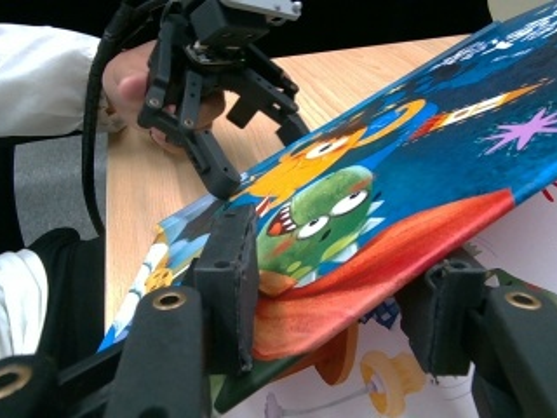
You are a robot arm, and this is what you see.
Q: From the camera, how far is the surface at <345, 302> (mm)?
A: 80
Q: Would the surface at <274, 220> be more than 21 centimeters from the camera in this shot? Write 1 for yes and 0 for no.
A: 0
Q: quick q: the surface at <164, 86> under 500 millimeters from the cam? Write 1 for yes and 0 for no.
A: 1
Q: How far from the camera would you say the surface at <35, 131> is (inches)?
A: 14
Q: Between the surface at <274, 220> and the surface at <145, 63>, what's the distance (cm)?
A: 18
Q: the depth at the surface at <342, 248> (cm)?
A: 9
